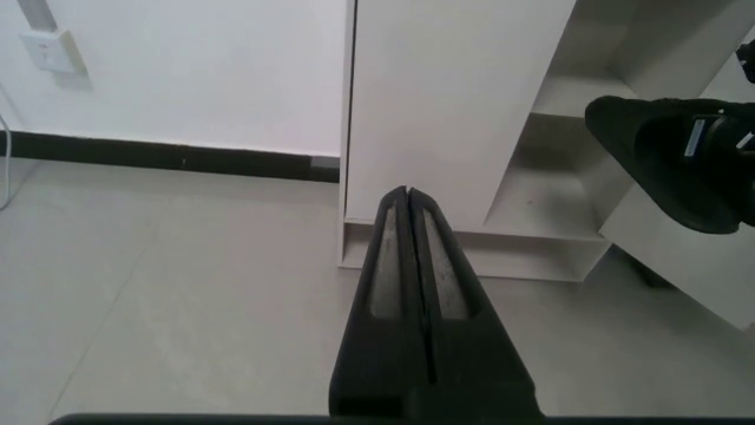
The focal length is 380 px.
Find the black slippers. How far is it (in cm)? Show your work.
Location: (673, 154)
Endpoints: (668, 215), (671, 99)
Span in pixels = sqrt((671 - 668)^2 + (215 - 99)^2) = 116 px
Physical span ≈ 9.1 cm
Depth = focal length * physical span / span in pixels = 380 * 9.1 / 116 = 29.8 cm
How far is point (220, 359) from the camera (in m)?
0.52
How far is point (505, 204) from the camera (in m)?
0.62
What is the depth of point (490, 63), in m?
0.40
